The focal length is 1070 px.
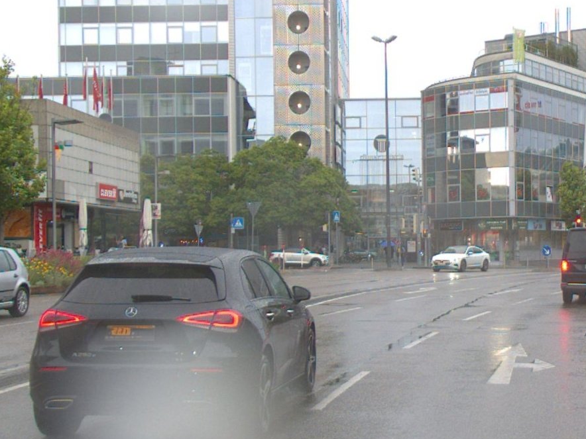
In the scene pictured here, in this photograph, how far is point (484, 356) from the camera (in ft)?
44.3

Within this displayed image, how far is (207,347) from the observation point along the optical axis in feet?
24.8

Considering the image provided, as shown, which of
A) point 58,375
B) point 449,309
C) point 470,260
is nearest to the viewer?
point 58,375

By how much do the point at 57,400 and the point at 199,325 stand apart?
1078 millimetres

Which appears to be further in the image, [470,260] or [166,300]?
[470,260]

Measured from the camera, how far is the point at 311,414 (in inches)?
357

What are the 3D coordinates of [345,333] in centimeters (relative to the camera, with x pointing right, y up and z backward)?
(83, -173, -1703)

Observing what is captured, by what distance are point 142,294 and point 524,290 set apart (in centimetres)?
2415

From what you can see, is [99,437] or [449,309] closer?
[99,437]

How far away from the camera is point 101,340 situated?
7.61m

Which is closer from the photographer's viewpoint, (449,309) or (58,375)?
(58,375)

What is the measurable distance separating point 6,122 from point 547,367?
3720 centimetres

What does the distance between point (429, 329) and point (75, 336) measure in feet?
35.6

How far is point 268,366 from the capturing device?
836cm

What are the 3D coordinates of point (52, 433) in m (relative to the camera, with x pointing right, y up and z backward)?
(-1.73, -1.48, -8.00)

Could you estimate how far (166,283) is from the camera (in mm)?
7625

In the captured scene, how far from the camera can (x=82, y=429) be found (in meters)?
7.60

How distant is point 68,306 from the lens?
7.63m

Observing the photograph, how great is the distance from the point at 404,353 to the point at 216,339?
666 cm

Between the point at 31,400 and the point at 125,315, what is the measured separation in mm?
834

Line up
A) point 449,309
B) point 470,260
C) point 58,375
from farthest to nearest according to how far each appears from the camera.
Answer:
1. point 470,260
2. point 449,309
3. point 58,375

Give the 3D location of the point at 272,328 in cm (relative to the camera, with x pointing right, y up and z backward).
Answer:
(-14, -74, -764)

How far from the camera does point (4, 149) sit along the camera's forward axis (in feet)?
150
